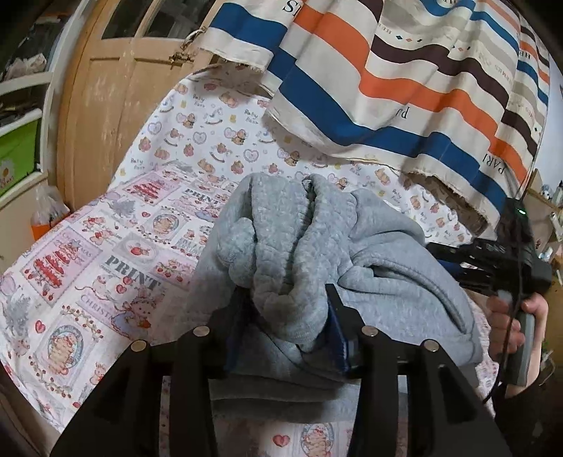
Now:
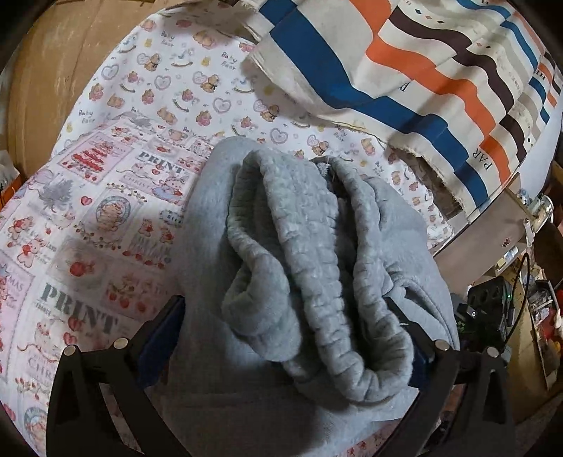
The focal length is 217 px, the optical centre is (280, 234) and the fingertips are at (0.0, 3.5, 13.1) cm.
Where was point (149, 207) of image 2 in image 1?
[192, 223]
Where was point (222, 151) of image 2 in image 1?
[244, 184]
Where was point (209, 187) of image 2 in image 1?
[233, 204]
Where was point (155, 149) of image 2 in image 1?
[197, 188]
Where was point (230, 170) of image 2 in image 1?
[244, 194]
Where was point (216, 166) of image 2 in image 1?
[237, 194]
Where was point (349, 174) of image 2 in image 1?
[318, 184]
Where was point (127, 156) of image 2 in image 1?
[176, 191]
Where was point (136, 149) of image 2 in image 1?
[182, 186]
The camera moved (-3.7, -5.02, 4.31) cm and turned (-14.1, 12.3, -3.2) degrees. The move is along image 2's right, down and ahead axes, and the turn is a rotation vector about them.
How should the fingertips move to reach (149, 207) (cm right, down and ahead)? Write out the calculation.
In image 1: (192, 223)
Lens distortion: noticeable, but triangulation still works here
With the camera's turn undone = (192, 223) rotated by (14.1, -12.3, 3.2) degrees = (127, 155)
Parallax in y = 155 - 207 = -52 px
Pixels from centre = 155 - 234 = -79 px
Depth = (focal length * move down - pixels from centre * move ahead) / parallax = (217 * (-5.02) - (-79) * 4.31) / (-52) = (-1089.34 - (-340.49)) / (-52) = -748.85 / (-52) = 14.4 cm
Right of the camera: about -10.1 cm
Down from the camera: about -2.0 cm
From the fingertips = (right, down, depth) - fingertips = (-10.1, -2.0, 14.4) - (0.0, 3.5, 13.1) = (-10.1, -5.5, 1.3) cm
Would closing now pinch that exact spot? no
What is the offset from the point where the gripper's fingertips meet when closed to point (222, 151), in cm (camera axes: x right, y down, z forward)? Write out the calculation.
In image 1: (244, 184)
Lens distortion: too large to triangulate
Depth: about 16.5 cm
Right of the camera: about -4.8 cm
Down from the camera: about -6.9 cm
From the fingertips = (right, down, depth) - fingertips = (-4.8, -6.9, 16.5) - (0.0, 3.5, 13.1) = (-4.8, -10.4, 3.4) cm
Would closing now pinch that exact spot? no
